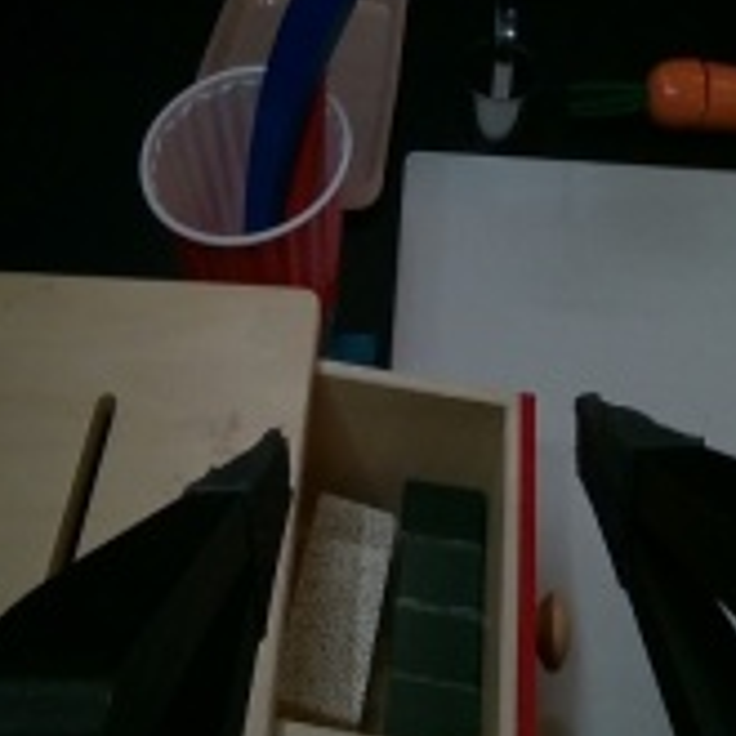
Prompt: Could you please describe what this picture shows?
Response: Two dark gripper fingers reach over a small wooden drawer unit holding dark green blocks and a speckled pale block, with a white board, a red cup, a spoon and a toy carrot on a dark surface around it.

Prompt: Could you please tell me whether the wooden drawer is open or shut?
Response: The drawer is open.

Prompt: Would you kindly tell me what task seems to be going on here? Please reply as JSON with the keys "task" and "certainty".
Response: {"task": "working at a small wooden drawer, perhaps moving it or handling the blocks inside", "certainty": "low"}

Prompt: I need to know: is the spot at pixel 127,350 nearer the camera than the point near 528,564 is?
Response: Nope.

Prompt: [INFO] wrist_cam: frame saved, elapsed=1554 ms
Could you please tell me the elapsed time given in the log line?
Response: 1554 ms

